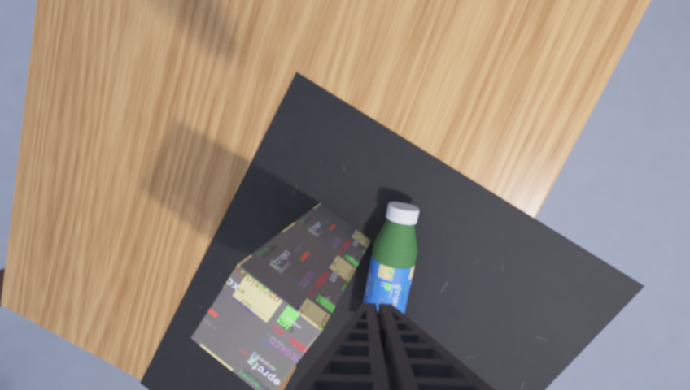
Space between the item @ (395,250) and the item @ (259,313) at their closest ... 0.006 m
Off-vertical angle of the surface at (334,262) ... 0°
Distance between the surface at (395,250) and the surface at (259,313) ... 0.157 m
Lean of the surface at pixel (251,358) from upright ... 90°
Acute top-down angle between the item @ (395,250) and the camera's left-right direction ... 81°
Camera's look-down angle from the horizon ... 72°
